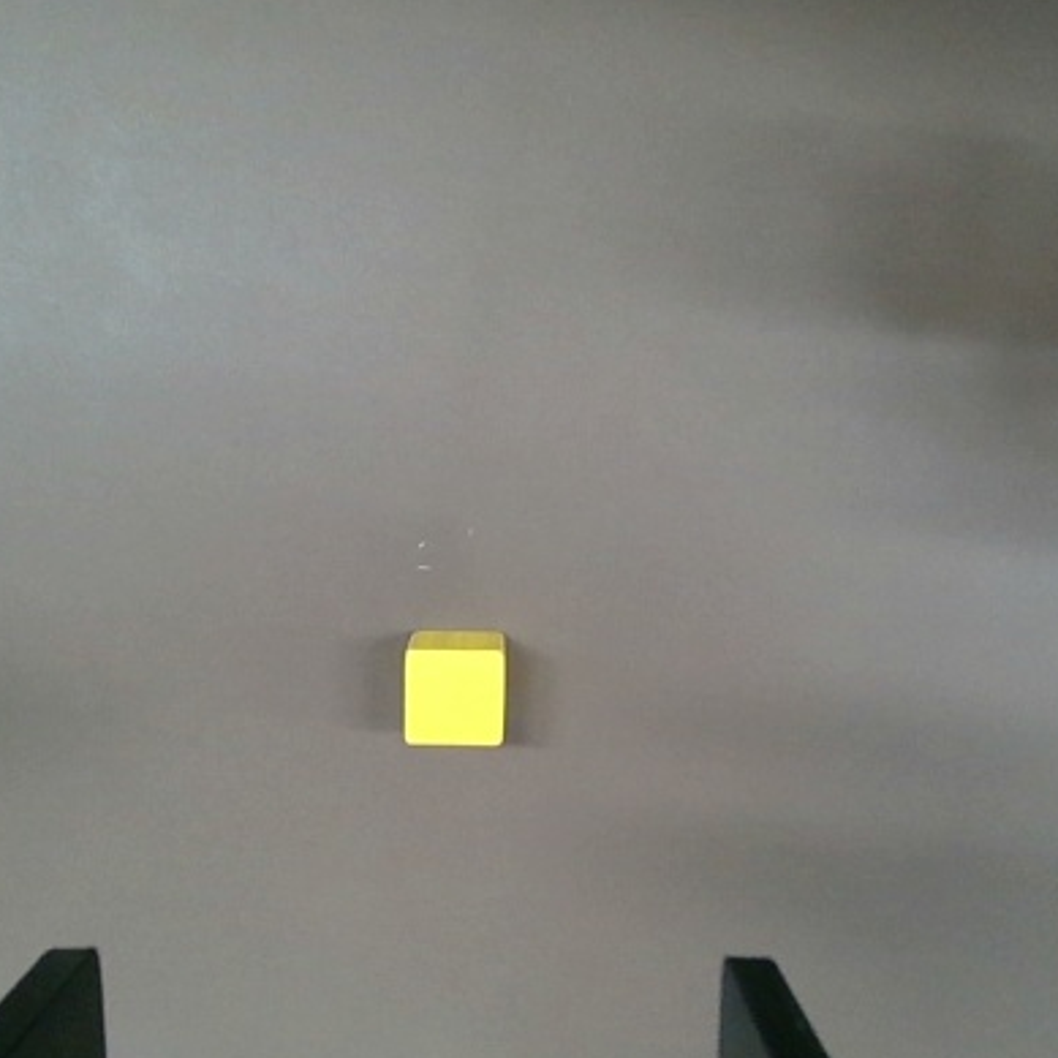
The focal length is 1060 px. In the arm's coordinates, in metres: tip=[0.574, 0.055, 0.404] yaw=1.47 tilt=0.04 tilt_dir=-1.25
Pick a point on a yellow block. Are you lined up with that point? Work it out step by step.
Yellow block: at (458, 670)
Going straight down, the gripper lands at: (493, 609)
Offset right in the picture ≈ -0.016 m
Offset up in the picture ≈ -0.022 m
Picture right, in the arm's axes = (cos(yaw), sin(yaw)) = (cos(1.47), sin(1.47)) = (0.101, 0.995)
Picture up, in the arm's axes = (-sin(yaw), cos(yaw)) = (-0.995, 0.101)
Move = offset right × picture right + offset up × picture up = -0.016 × (0.101, 0.995) + (-0.022) × (-0.995, 0.101) = (0.020, -0.018) m
New position = tip + move = (0.574, 0.055) + (0.020, -0.018) = (0.594, 0.037) m
Length of the move = √(0.020² + (-0.018)²) = 0.027 m
Lined up (within 0.02 m)? 0.027 ≥ 0.02, so no
